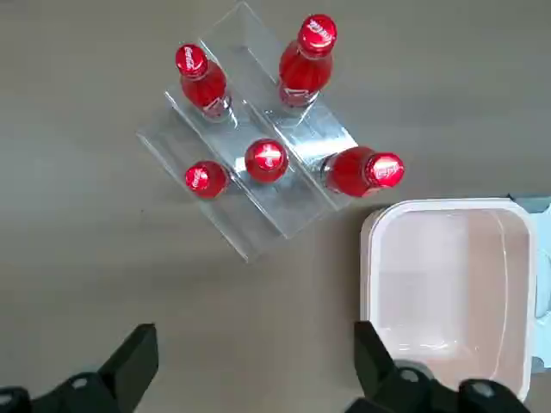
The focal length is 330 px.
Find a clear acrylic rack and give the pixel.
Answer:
(233, 146)

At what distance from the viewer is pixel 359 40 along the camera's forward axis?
57.2cm

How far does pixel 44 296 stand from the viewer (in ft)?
1.945

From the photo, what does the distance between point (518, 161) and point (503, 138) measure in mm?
51

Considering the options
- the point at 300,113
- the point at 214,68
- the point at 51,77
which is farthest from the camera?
the point at 51,77

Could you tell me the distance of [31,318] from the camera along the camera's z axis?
1.952 ft

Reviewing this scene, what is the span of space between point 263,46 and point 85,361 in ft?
2.128

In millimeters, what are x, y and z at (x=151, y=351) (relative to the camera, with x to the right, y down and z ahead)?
(-50, 57, 132)

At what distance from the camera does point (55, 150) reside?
22.53 inches

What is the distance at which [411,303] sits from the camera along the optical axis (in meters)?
0.615

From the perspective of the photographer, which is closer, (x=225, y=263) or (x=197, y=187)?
(x=197, y=187)

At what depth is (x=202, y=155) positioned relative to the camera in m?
0.581

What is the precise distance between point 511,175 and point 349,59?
361 millimetres

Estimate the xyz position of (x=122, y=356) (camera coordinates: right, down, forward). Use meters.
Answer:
(-0.052, 0.050, 0.112)

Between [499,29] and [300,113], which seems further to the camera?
[499,29]

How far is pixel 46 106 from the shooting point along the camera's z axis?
565mm

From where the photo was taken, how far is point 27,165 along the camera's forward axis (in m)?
0.573

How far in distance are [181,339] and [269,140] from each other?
1.486 feet
